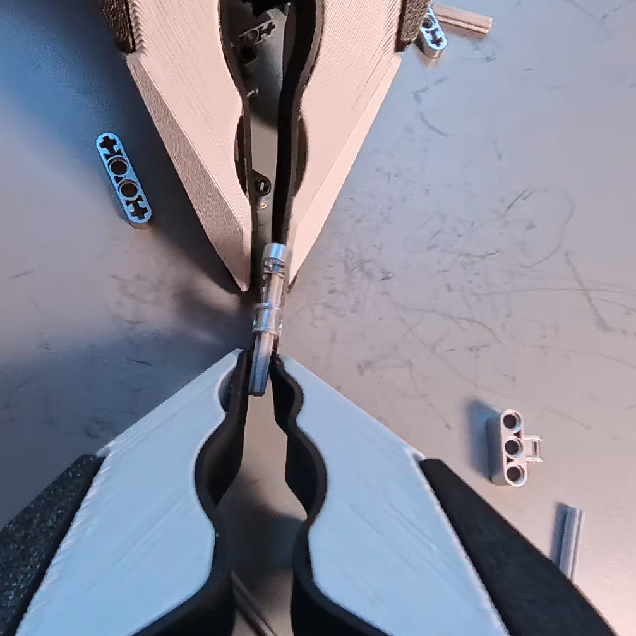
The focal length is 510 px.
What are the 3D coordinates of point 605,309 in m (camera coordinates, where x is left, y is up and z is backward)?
(-0.098, -0.001, -0.192)

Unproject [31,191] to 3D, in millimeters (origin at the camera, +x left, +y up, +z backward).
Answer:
(88, 36, -156)

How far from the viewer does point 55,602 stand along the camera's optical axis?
0.195ft

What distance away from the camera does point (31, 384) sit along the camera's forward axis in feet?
0.443

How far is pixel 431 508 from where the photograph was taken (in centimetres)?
8.3

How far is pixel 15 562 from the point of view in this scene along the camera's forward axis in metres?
0.065

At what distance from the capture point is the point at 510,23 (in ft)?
0.745

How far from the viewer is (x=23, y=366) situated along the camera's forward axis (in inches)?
5.37

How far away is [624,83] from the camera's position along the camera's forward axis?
0.758 ft

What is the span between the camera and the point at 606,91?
0.746 feet

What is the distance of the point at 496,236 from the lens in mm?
192
